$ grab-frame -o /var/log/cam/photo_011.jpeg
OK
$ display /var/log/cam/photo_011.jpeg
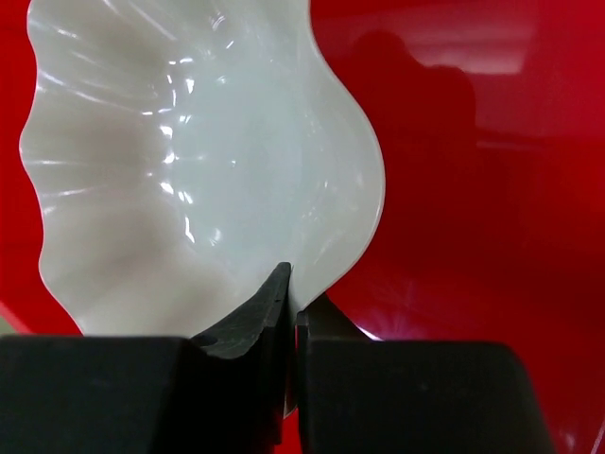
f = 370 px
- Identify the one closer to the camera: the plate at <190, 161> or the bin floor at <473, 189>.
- The bin floor.
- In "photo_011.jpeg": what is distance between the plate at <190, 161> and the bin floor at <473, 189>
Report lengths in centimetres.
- 15.3 centimetres.
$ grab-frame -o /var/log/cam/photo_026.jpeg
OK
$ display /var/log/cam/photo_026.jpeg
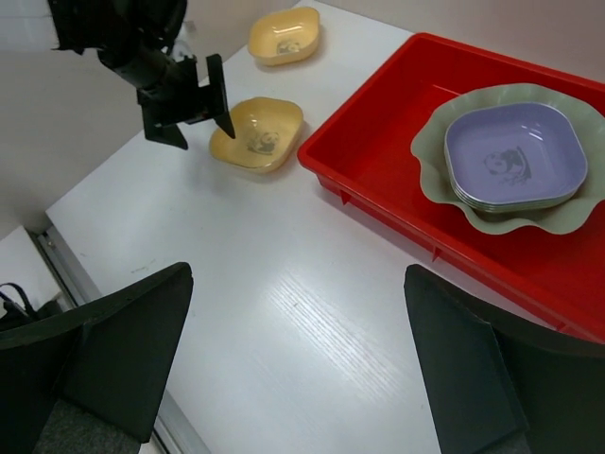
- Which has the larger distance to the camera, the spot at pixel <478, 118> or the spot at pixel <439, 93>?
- The spot at pixel <439, 93>.
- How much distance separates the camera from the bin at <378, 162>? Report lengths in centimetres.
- 55.0 centimetres.
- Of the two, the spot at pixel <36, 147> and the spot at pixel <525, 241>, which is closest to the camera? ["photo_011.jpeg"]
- The spot at pixel <525, 241>.
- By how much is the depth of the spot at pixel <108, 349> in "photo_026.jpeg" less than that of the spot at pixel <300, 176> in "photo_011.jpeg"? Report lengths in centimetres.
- 8.5 centimetres.
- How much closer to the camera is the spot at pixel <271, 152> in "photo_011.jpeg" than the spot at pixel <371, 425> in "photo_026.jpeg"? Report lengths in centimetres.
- 20.3 centimetres.
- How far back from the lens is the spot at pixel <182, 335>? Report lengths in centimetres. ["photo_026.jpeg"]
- 48.5 centimetres.
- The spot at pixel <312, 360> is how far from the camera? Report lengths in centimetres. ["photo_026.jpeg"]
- 43.3 centimetres.
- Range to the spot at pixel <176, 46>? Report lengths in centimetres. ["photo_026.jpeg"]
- 49.3 centimetres.
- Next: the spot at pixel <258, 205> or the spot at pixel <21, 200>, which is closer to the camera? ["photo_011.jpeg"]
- The spot at pixel <258, 205>.
